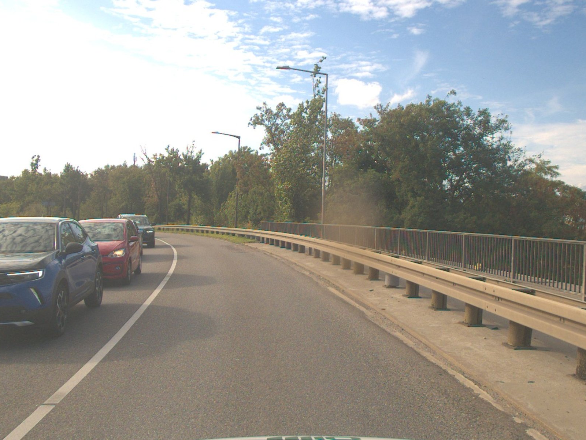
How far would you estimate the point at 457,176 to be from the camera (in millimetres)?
33758

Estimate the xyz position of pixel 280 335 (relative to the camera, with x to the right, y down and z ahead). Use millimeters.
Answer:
(-157, 1407, 7581)

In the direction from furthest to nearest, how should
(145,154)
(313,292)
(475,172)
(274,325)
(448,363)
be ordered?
(145,154) > (475,172) > (313,292) > (274,325) > (448,363)

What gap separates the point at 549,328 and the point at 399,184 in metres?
27.6

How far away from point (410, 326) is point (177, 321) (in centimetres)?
333

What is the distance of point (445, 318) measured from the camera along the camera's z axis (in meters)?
8.24

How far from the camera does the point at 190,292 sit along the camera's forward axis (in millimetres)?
11889

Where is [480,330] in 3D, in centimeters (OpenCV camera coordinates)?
(232, 130, 735)

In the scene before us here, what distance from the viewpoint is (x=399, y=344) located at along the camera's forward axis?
268 inches

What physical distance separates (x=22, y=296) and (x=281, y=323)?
342 cm

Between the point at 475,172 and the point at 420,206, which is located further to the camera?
the point at 475,172

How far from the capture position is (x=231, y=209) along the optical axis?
212 feet

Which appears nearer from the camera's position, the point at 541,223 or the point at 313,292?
the point at 313,292

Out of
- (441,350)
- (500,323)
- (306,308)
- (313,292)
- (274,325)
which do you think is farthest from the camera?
(313,292)

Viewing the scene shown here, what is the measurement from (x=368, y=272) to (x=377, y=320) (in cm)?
588

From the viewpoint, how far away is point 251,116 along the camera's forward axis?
44.0m

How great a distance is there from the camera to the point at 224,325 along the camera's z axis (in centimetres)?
828

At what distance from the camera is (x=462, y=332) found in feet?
23.9

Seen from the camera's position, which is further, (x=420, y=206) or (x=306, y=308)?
(x=420, y=206)

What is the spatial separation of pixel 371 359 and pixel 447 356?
2.64 ft

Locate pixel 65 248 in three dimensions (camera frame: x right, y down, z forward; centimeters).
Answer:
(-327, 39, 844)

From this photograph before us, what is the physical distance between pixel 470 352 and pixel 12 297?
5258 millimetres

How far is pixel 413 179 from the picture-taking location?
1198 inches
